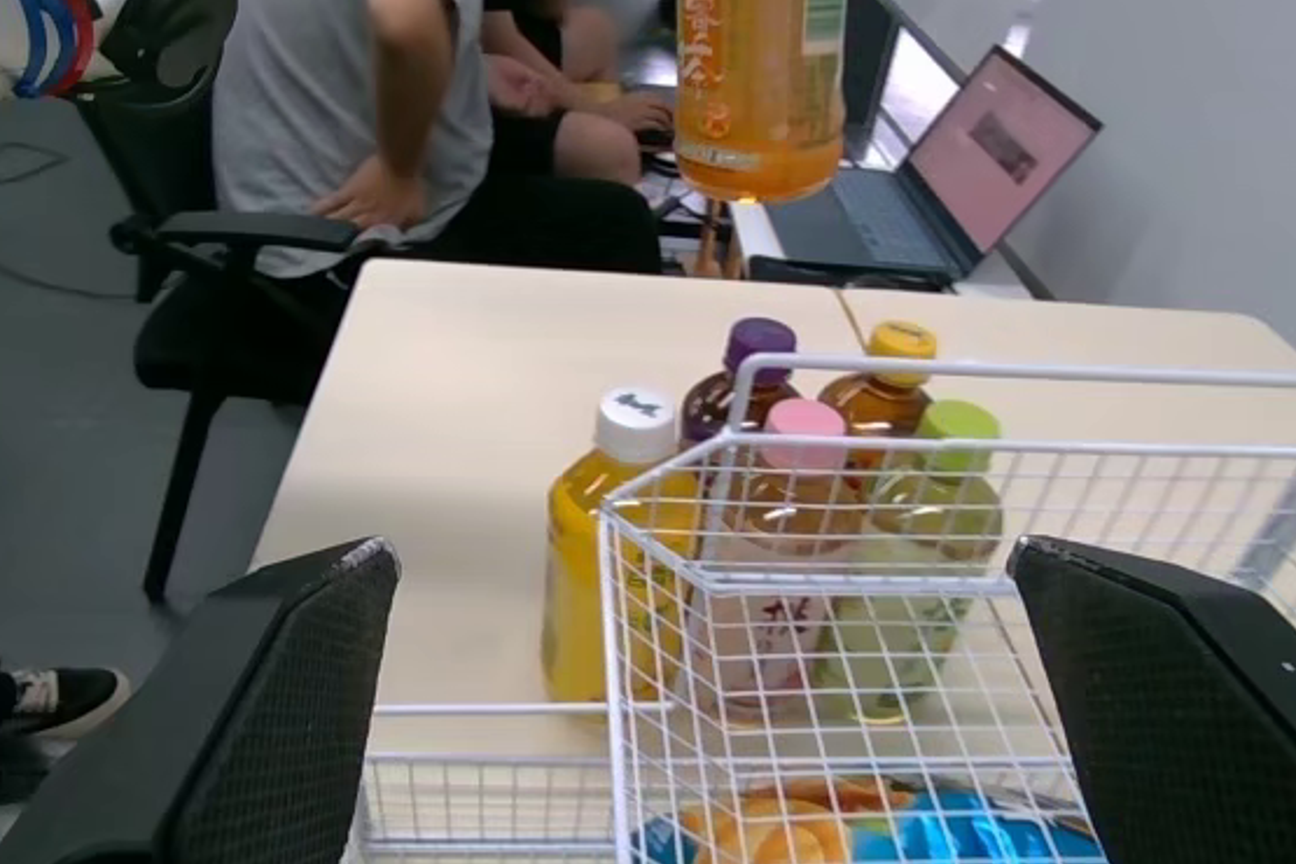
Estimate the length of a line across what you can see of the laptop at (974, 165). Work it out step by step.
True span ≈ 39.0 cm
Edges: (829, 267), (1068, 100)
Span in pixels = √((1068 − 829)² + (267 − 100)²) = 292 px
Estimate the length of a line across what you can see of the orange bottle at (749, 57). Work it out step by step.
True span ≈ 5.4 cm
Edges: (681, 57), (842, 58)
Span in pixels = √((842 − 681)² + (58 − 57)²) = 161 px
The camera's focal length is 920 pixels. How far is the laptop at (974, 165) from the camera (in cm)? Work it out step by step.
Depth = focal length × true span ÷ span in pixels = 920 × 39.0 ÷ 292 = 122.9 cm
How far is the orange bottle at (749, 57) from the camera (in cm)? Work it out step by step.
Depth = focal length × true span ÷ span in pixels = 920 × 5.4 ÷ 161 = 30.9 cm
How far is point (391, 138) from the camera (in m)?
1.062
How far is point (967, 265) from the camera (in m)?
1.199
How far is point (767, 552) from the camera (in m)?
0.364
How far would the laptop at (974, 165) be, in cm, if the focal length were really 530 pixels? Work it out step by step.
Depth = focal length × true span ÷ span in pixels = 530 × 39.0 ÷ 292 = 70.8 cm
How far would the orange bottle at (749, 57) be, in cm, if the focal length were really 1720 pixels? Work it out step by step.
Depth = focal length × true span ÷ span in pixels = 1720 × 5.4 ÷ 161 = 57.7 cm
